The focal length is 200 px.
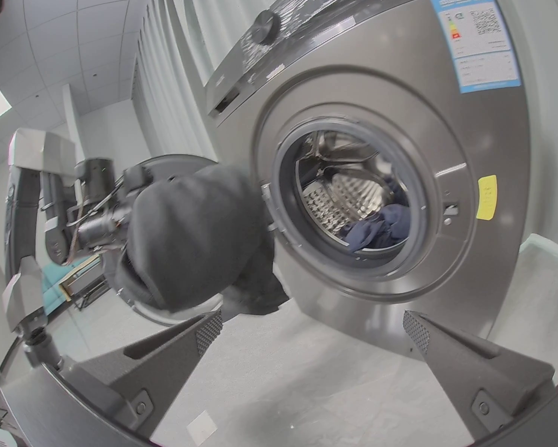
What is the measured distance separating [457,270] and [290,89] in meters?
0.384

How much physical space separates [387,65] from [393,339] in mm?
537

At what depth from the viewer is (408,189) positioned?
0.218 metres

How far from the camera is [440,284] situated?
9.49 inches

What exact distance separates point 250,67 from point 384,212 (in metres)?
0.452

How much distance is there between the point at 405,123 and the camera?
7.32 inches

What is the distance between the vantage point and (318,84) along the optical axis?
0.240 m

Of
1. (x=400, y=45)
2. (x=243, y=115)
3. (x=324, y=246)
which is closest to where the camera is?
(x=400, y=45)

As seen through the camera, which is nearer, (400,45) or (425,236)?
(400,45)

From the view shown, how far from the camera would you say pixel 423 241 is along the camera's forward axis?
0.237 m

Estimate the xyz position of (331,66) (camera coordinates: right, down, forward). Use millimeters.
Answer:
(62, -207, 205)

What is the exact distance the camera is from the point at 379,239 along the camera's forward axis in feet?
1.458

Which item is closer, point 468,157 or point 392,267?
point 468,157

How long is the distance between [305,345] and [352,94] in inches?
24.05

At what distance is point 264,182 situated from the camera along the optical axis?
46.6 centimetres

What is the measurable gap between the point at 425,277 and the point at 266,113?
1.353ft

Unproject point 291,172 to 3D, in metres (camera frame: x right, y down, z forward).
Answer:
(0.029, -0.119, 0.445)

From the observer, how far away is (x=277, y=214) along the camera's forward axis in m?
0.485

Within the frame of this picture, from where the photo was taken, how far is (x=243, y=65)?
0.296 meters

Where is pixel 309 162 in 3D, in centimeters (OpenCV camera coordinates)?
(10.1, -20.4, 62.9)

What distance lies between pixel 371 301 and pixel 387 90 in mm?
398

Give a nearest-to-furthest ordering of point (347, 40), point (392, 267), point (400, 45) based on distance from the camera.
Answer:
1. point (400, 45)
2. point (347, 40)
3. point (392, 267)

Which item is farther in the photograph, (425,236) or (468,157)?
(425,236)
